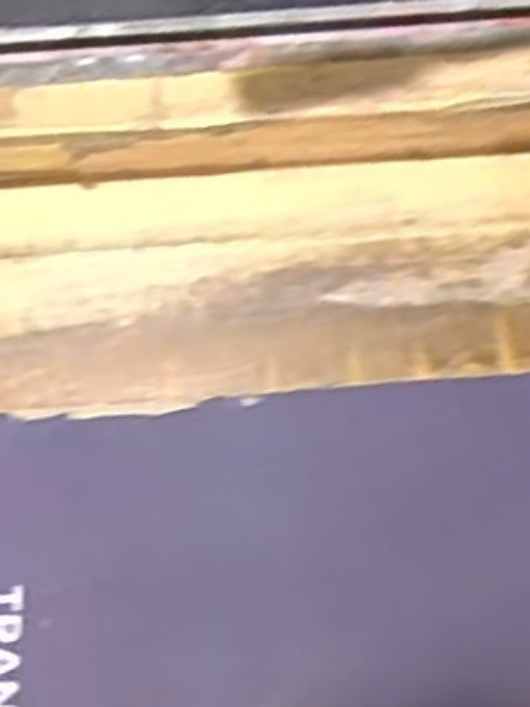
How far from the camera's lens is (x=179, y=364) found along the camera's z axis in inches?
12.11

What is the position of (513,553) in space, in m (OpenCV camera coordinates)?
(0.063, 0.050, 0.286)

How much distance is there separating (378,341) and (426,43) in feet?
0.297

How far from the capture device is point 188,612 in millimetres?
285

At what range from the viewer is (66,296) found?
31.4 centimetres

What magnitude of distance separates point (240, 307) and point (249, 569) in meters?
0.073

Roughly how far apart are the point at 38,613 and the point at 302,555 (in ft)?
0.227

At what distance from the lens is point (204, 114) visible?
30.8cm

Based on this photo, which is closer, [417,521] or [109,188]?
[417,521]

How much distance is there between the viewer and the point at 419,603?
28.5cm

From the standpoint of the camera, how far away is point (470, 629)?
281mm

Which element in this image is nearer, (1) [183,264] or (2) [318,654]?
(2) [318,654]

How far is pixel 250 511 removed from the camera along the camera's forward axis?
294 mm

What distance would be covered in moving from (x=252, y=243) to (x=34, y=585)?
0.370 feet

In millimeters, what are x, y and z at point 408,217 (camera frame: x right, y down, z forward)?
(43, -41, 323)

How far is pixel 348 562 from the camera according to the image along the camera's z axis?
0.951 ft

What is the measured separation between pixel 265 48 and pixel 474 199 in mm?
77

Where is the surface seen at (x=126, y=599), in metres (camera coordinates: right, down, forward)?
(-0.035, 0.062, 0.285)

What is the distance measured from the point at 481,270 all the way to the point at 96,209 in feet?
0.381

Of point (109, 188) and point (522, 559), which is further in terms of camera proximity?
point (109, 188)

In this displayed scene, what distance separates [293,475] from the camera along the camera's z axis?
297mm
